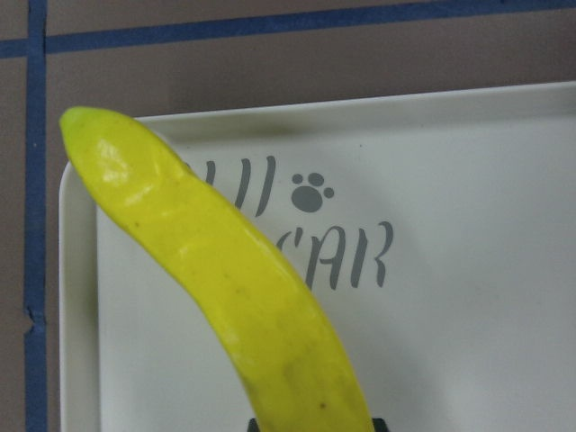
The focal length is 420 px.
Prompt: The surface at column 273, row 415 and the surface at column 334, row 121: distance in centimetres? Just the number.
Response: 13

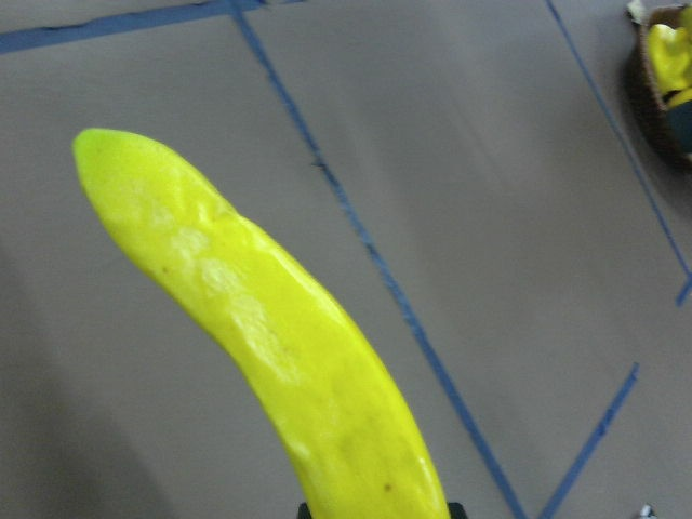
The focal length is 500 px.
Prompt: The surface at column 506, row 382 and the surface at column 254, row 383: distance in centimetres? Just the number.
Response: 32

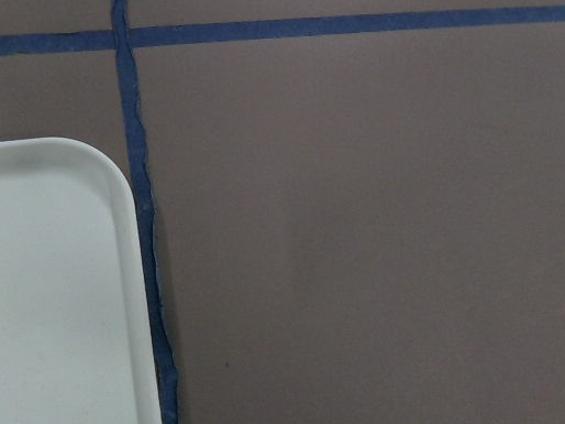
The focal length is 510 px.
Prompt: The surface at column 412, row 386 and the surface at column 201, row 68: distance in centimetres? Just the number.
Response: 19

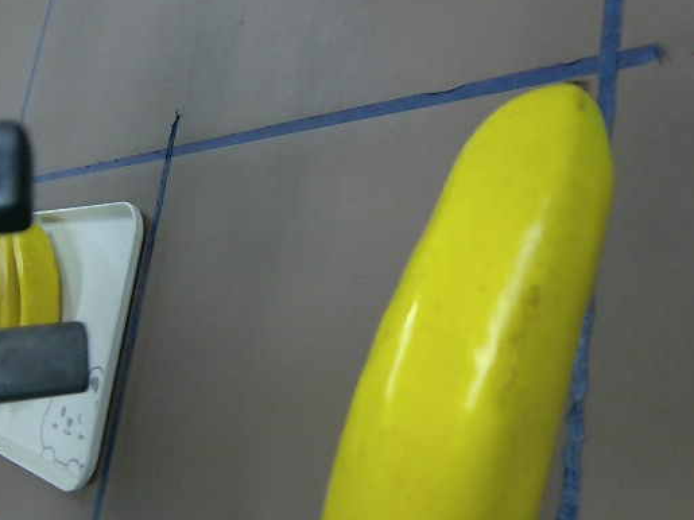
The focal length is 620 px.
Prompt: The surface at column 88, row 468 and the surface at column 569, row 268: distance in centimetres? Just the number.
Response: 53

